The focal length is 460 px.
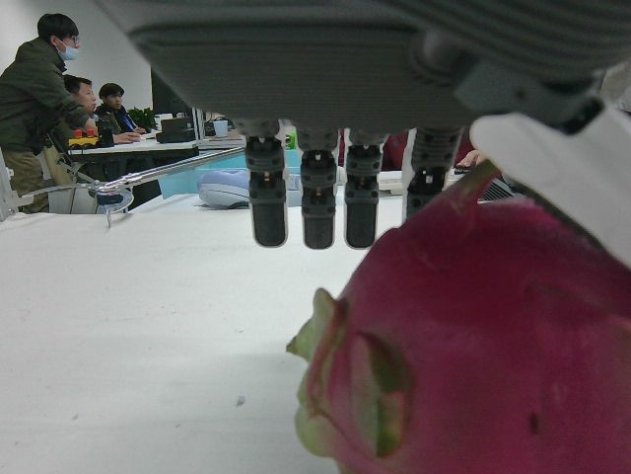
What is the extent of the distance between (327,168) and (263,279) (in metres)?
0.210

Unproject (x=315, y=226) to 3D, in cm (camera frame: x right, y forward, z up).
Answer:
(-0.1, 20.9, 0.4)

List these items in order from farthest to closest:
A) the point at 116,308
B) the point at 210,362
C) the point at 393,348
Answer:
the point at 116,308
the point at 210,362
the point at 393,348

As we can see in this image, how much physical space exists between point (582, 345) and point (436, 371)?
27mm

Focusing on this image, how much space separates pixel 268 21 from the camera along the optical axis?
0.244ft

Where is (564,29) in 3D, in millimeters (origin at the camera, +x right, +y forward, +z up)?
(34, 62, 28)

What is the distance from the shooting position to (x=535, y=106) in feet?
0.244

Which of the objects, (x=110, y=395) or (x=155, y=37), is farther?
(x=110, y=395)

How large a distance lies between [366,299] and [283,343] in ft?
0.633

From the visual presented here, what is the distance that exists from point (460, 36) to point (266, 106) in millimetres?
41

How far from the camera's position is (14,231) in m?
0.585

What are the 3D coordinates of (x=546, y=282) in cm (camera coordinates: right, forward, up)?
(4.7, 9.2, -1.0)

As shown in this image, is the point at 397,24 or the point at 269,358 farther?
the point at 269,358

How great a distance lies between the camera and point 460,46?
68 millimetres

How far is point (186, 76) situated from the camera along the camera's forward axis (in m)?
0.086

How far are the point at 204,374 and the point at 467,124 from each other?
0.220 m

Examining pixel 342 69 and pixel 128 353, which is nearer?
pixel 342 69

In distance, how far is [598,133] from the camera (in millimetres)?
74

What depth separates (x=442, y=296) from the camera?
0.096 m

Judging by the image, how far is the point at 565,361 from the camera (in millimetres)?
86

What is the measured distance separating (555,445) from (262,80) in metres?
0.087

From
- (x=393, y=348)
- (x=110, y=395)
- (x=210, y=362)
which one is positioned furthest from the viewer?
(x=210, y=362)

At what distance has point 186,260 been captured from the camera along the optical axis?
1.455 feet
